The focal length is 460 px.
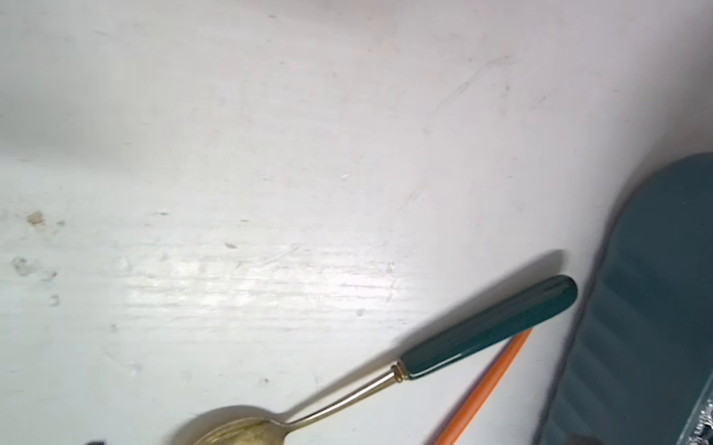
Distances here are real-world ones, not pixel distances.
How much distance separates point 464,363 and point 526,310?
1.54 inches

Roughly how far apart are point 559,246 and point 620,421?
74mm

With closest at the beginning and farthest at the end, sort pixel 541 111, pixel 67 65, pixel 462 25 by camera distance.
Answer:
1. pixel 67 65
2. pixel 462 25
3. pixel 541 111

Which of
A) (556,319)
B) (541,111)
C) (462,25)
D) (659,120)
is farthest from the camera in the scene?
(556,319)

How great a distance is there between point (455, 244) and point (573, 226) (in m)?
0.059

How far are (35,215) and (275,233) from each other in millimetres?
69

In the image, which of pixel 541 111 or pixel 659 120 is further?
pixel 659 120

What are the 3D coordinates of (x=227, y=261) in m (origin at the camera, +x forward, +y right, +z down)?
(0.154, -0.044, 0.012)

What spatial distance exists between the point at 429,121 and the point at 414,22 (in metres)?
0.031

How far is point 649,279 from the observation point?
0.658 feet

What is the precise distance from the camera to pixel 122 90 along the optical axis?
0.121 metres

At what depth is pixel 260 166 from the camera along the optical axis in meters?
0.144

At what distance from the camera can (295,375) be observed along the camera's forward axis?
187 millimetres

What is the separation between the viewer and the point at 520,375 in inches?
9.44

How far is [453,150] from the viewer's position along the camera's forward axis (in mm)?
166

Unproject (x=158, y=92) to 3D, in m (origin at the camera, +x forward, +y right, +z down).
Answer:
(0.125, -0.055, -0.034)

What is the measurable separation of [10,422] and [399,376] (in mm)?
140

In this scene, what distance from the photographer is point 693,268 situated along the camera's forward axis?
18.5 cm

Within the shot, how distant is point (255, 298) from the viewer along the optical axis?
0.164 m

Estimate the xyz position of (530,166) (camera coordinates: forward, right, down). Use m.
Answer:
(0.182, 0.068, -0.021)

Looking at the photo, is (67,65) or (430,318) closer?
(67,65)

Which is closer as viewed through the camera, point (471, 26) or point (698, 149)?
point (471, 26)

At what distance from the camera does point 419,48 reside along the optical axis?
145mm
